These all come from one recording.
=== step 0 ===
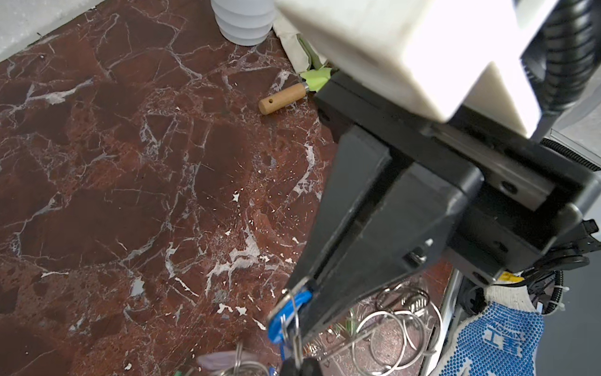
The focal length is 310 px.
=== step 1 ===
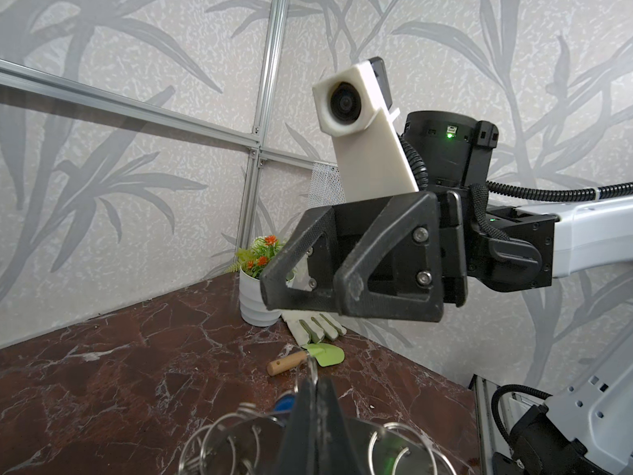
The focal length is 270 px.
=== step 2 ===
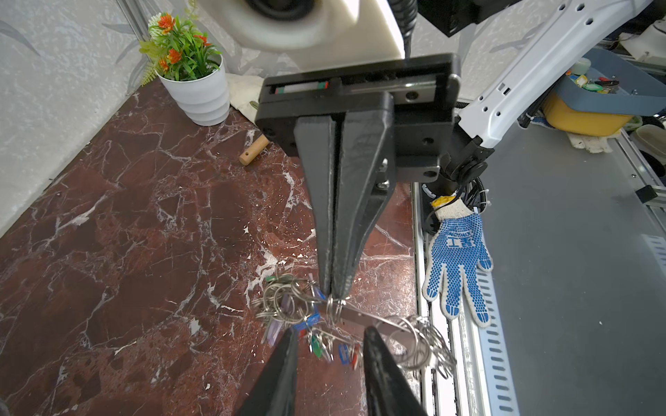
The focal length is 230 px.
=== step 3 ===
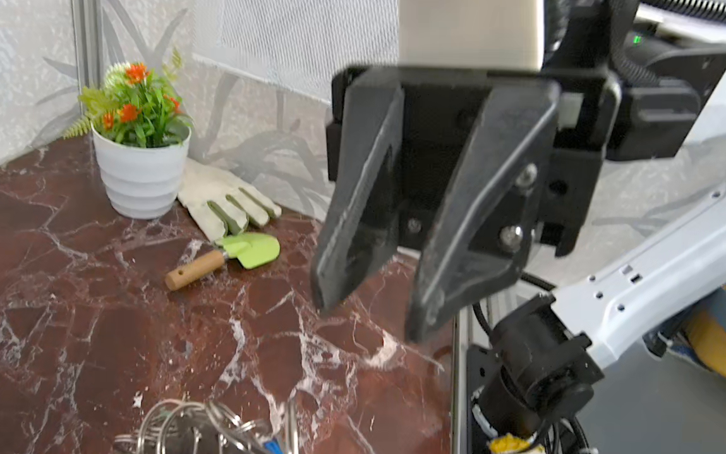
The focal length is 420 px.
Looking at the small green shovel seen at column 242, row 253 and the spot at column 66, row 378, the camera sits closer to the spot at column 66, row 378.
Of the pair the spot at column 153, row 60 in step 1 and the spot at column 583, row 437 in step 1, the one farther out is the spot at column 153, row 60 in step 1.
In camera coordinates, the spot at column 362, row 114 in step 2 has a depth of ten centimetres.
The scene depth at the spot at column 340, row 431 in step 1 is seven centimetres.
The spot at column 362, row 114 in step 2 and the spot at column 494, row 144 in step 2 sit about thirty-four centimetres from each other.
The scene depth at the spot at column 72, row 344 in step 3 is forty centimetres.
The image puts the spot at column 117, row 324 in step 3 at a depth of forty-three centimetres.
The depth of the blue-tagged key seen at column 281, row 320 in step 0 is twelve centimetres.
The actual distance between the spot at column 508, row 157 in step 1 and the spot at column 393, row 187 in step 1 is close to fifty-six centimetres.
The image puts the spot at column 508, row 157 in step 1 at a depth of fifty-eight centimetres.
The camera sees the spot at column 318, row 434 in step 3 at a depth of forty-two centimetres.
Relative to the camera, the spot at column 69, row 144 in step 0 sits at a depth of forty-three centimetres.
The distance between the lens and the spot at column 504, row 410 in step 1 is fifty-four centimetres.
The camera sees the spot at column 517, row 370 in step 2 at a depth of thirty-four centimetres.
